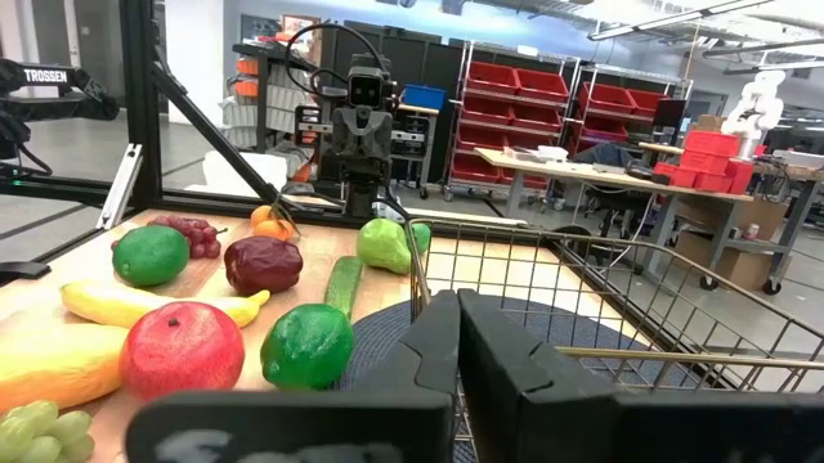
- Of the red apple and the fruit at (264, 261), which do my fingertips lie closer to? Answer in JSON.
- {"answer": "red apple"}
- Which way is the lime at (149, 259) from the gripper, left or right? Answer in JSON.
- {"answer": "left"}
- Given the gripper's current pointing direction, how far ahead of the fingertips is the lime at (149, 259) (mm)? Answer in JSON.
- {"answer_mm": 307}
